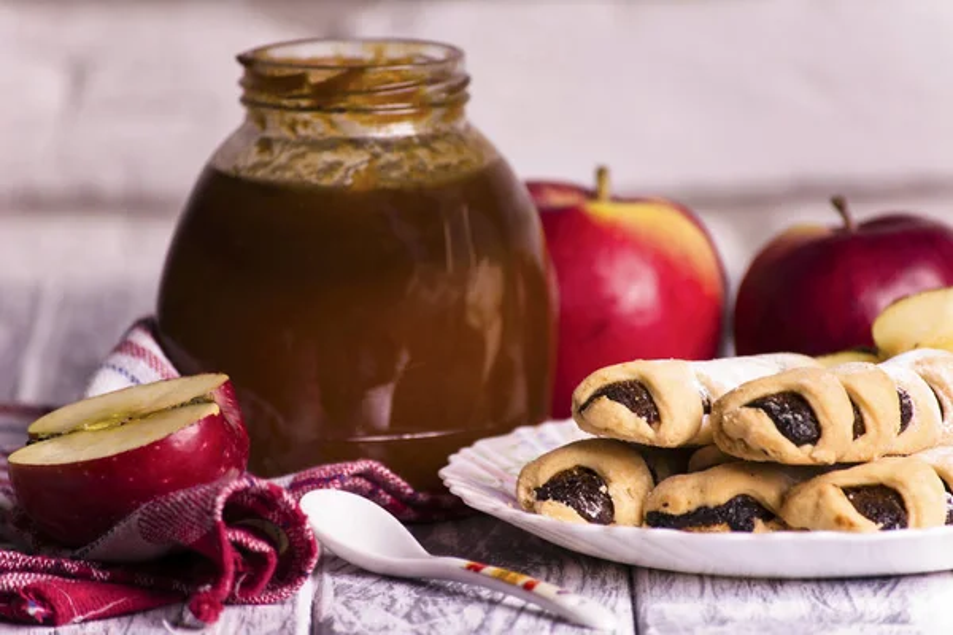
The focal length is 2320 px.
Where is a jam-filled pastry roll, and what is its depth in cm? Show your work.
Position in the image: (667, 397)
Opposite edges: (575, 416), (817, 362)
Apparent span = sqrt((817 - 575)**2 + (416 - 362)**2) = 248 px
True span ~ 7.0 cm
Distance = focal length * true span / apparent span = 2320 * 7.0 / 248 = 65.5 cm
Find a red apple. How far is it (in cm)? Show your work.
Position in the image: (626, 280)
Opposite edges: (582, 188), (658, 356)
Apparent span = sqrt((658 - 582)**2 + (356 - 188)**2) = 184 px
True span ~ 7.0 cm
Distance = focal length * true span / apparent span = 2320 * 7.0 / 184 = 88.3 cm
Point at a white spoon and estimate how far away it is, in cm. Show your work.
Position in the image: (412, 559)
Opposite edges: (300, 502), (615, 623)
Apparent span = sqrt((615 - 300)**2 + (623 - 502)**2) = 337 px
True span ~ 9.8 cm
Distance = focal length * true span / apparent span = 2320 * 9.8 / 337 = 67.5 cm
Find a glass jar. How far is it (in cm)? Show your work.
Position in the image: (361, 265)
Opposite edges: (313, 40), (418, 488)
Apparent span = sqrt((418 - 313)**2 + (488 - 40)**2) = 460 px
True span ~ 14.7 cm
Distance = focal length * true span / apparent span = 2320 * 14.7 / 460 = 74.1 cm
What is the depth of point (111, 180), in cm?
103.7
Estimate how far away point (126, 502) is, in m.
0.664
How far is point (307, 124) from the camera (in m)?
0.753
